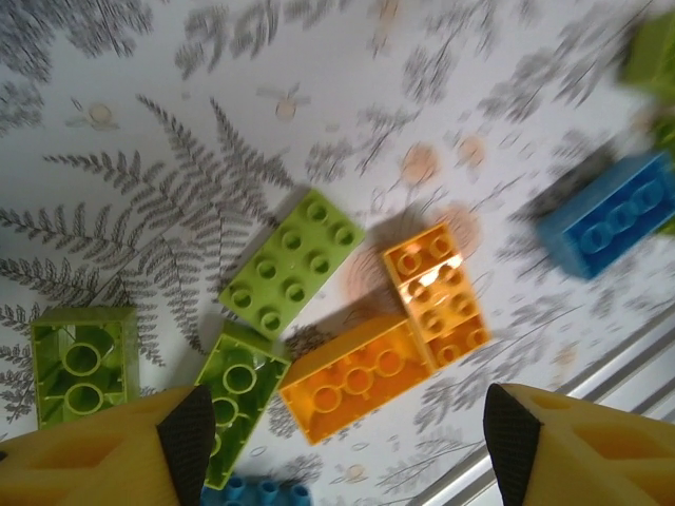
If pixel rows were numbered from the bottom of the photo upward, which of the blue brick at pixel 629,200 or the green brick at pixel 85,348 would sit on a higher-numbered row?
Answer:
the blue brick
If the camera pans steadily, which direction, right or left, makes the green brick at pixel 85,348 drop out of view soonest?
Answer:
right
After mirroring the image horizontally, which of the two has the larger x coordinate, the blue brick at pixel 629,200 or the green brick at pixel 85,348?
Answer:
the green brick
